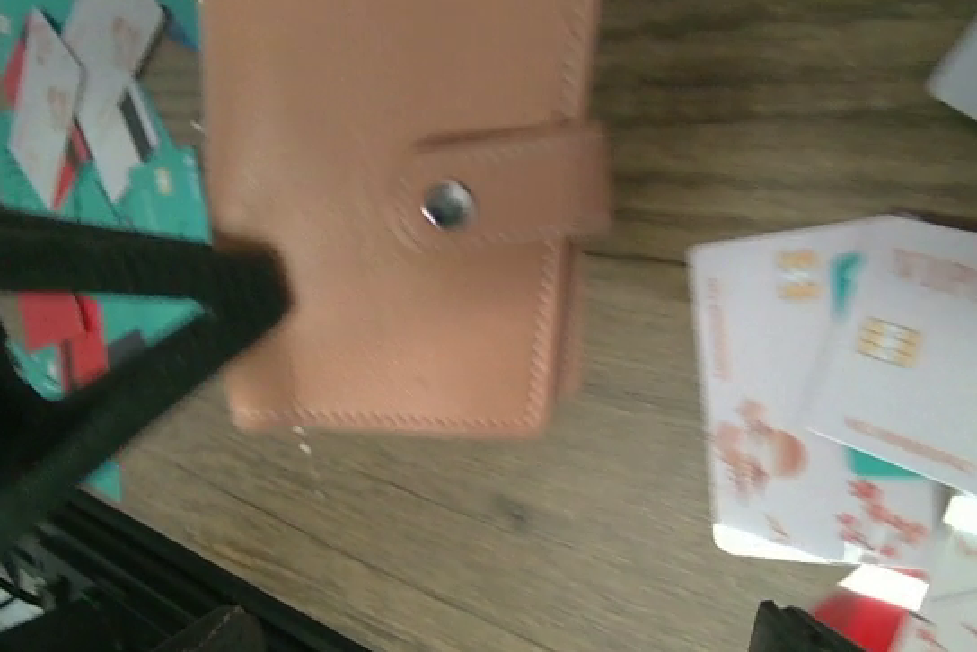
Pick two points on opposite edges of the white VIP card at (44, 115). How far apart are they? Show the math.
Real span ≈ 8.5 cm
Opposite edges: (33, 186), (57, 33)
Span in pixels = sqrt((57 - 33)^2 + (186 - 33)^2) = 155 px
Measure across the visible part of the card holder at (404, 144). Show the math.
Real span ≈ 8.1 cm
Opposite edges: (211, 202), (609, 202)
Span in pixels = 609 - 211 = 398 px
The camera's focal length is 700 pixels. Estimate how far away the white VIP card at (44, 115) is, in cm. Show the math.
Distance = focal length * real span / span in pixels = 700 * 8.5 / 155 = 38.4 cm
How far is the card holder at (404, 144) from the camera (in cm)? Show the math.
Distance = focal length * real span / span in pixels = 700 * 8.1 / 398 = 14.2 cm
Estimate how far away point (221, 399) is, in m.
0.329
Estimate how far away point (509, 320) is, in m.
0.153
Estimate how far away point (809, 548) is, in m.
0.184
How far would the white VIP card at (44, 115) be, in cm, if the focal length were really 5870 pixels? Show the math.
Distance = focal length * real span / span in pixels = 5870 * 8.5 / 155 = 321.9 cm
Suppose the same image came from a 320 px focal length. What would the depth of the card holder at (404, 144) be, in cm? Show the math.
Distance = focal length * real span / span in pixels = 320 * 8.1 / 398 = 6.5 cm
